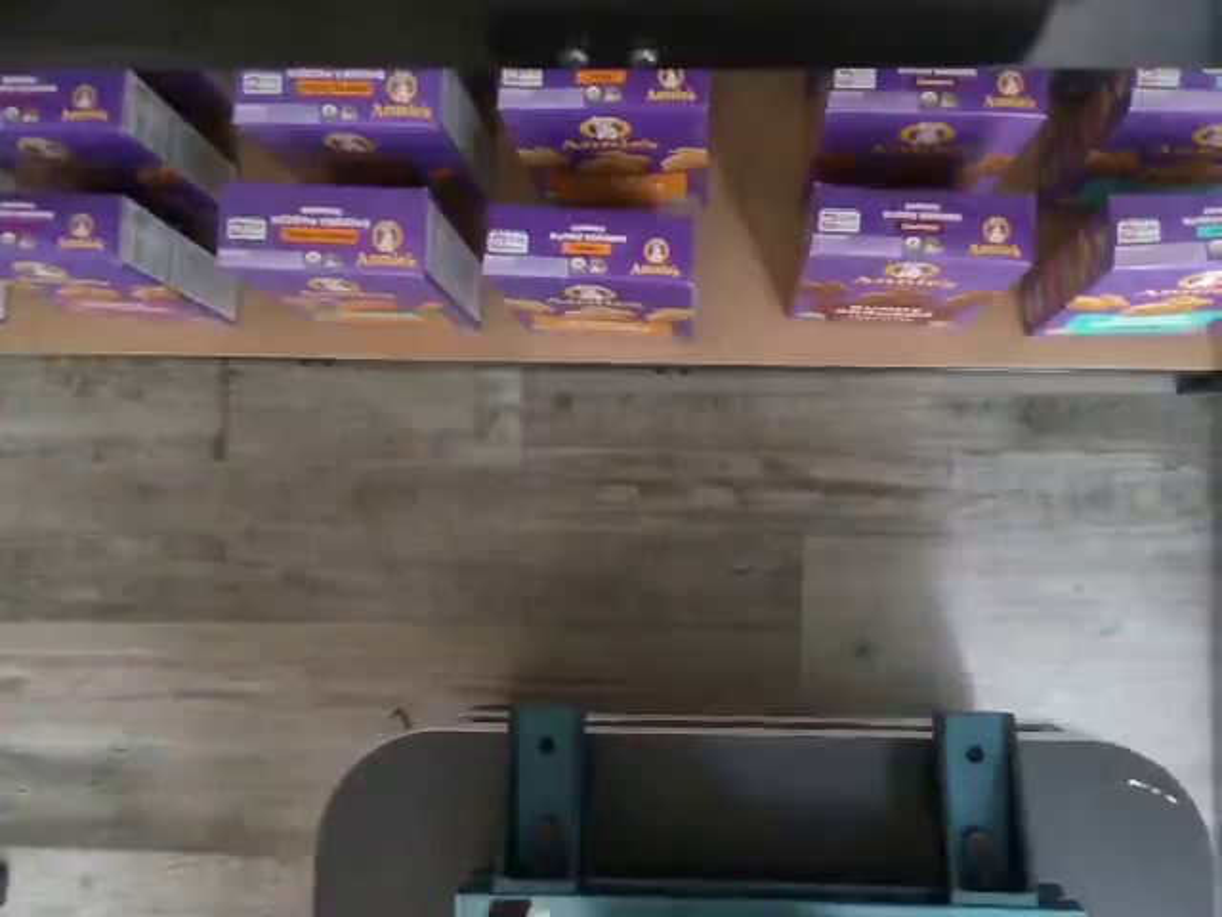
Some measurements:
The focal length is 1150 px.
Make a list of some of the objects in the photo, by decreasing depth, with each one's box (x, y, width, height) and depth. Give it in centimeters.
1. purple snack box: [498, 69, 212, 137]; 79.4 cm
2. purple snack box: [0, 69, 235, 177]; 78.4 cm
3. purple snack box: [233, 69, 258, 126]; 77.9 cm
4. purple snack box: [0, 193, 239, 128]; 76.2 cm
5. purple snack box: [218, 181, 263, 146]; 75.0 cm
6. purple snack box: [483, 204, 212, 134]; 74.1 cm
7. purple snack box: [815, 67, 233, 124]; 73.9 cm
8. purple snack box: [1050, 67, 172, 124]; 73.3 cm
9. purple snack box: [792, 183, 245, 144]; 73.1 cm
10. purple snack box: [1020, 191, 202, 143]; 72.3 cm

